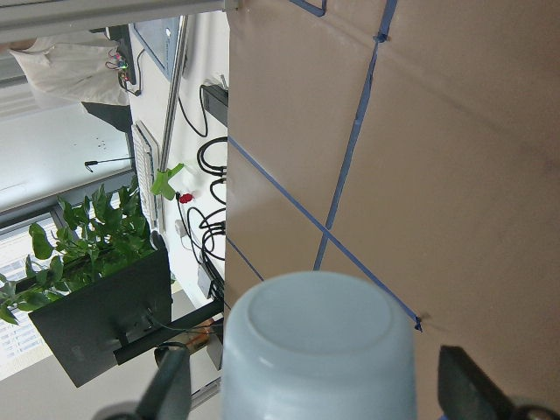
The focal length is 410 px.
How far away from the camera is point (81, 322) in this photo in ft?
3.13

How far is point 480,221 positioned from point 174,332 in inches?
38.67

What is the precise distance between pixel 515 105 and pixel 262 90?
0.32m

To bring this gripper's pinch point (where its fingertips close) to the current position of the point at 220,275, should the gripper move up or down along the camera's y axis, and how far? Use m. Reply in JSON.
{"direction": "down", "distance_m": 0.125}

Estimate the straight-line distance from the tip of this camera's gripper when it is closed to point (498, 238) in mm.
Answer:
244

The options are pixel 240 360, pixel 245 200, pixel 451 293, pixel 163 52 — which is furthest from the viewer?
pixel 163 52

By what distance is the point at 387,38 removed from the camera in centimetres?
34.9

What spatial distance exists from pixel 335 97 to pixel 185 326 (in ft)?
2.95

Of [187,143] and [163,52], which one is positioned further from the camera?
[187,143]

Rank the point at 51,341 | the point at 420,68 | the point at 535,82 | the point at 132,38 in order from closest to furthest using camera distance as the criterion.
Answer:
the point at 535,82
the point at 420,68
the point at 51,341
the point at 132,38

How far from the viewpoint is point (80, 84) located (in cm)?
136.6

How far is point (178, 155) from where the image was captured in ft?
3.50

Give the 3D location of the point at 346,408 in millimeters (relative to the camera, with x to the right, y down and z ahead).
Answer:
(19, 57, 118)

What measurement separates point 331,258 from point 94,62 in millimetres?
1187

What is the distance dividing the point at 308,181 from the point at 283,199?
0.07 m

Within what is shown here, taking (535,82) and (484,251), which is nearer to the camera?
(535,82)

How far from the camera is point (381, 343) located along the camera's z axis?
125mm

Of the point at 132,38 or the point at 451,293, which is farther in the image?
the point at 132,38

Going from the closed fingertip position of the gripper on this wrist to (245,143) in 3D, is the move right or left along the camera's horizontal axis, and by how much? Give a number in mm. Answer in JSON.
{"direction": "left", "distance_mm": 67}

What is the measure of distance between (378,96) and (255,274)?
18.68 inches

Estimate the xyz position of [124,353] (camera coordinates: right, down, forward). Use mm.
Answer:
(-418, 381, 1083)

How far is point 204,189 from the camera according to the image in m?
1.02

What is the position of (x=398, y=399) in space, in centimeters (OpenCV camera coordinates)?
(3.6, 5.9, 12.7)

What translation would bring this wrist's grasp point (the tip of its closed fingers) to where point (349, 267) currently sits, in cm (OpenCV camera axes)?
(7.5, 1.5, 35.9)

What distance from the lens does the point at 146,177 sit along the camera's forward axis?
128.3cm

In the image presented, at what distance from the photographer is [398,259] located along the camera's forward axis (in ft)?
1.44

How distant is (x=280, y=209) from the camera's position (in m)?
0.60
